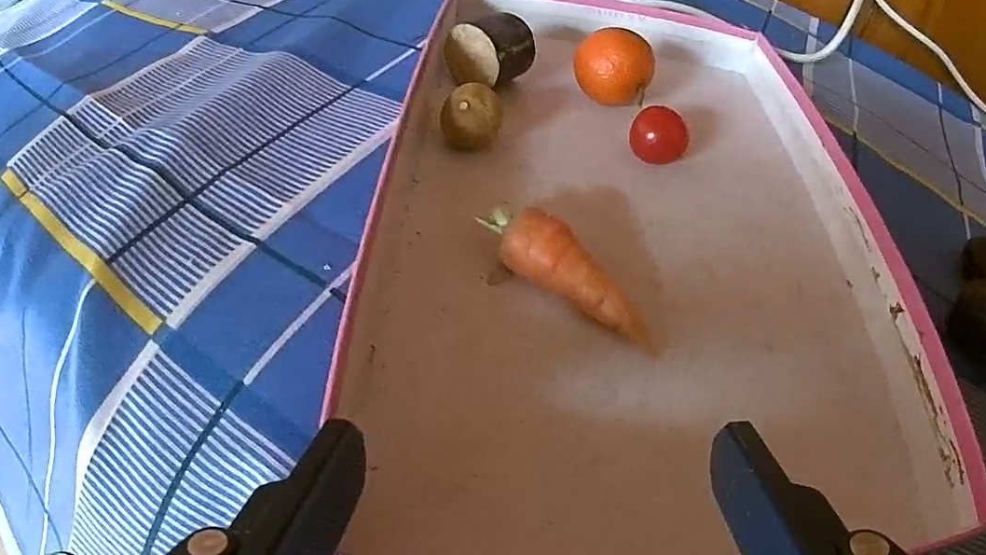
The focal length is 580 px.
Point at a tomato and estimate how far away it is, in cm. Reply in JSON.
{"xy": [657, 133], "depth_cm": 23.6}
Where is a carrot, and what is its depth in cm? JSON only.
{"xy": [542, 251], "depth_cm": 18.2}
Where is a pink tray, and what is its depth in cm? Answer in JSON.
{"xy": [538, 453], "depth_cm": 15.5}
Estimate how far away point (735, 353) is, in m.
0.188
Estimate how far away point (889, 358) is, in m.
0.188
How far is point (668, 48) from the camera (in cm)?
32.4
